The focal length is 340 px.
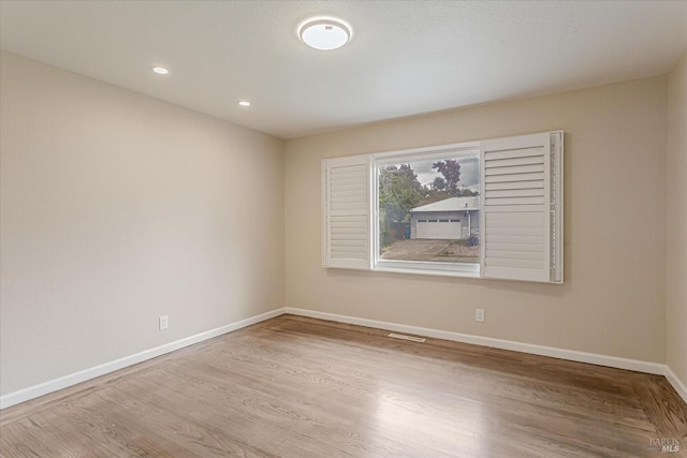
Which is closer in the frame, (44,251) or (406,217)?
(44,251)

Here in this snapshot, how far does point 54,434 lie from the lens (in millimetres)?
2043

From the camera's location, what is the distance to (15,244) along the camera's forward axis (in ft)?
7.84

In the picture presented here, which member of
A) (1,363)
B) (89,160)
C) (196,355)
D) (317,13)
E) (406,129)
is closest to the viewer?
(317,13)

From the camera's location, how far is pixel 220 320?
393 centimetres

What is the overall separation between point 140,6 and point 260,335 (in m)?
3.20

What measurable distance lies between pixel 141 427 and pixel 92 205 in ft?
5.86

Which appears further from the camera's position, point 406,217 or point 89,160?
point 406,217

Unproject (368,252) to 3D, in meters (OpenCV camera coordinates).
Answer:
(0.31, 0.29, 4.15)

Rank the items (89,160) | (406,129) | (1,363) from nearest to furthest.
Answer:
(1,363)
(89,160)
(406,129)

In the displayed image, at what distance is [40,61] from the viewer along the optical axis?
98.6 inches

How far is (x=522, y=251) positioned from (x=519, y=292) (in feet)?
1.36

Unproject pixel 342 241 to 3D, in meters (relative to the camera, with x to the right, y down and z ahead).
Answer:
(-0.01, 0.17, 4.34)

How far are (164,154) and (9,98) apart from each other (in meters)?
1.15

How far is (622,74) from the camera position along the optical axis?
2.73 meters

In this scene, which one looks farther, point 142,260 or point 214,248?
point 214,248

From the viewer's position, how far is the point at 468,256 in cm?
371

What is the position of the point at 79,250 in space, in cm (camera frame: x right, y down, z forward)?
(-212, 17, 272)

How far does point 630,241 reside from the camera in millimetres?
2854

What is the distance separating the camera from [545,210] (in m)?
3.11

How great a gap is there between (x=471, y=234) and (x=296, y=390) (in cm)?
240

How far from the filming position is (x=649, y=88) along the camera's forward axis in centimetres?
277

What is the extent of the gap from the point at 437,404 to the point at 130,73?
3454mm
